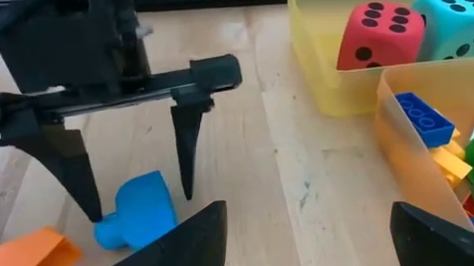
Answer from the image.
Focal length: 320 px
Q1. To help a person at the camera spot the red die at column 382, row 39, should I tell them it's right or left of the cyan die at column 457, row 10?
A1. left

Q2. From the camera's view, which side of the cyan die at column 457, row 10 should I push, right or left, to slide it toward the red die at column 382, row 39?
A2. right

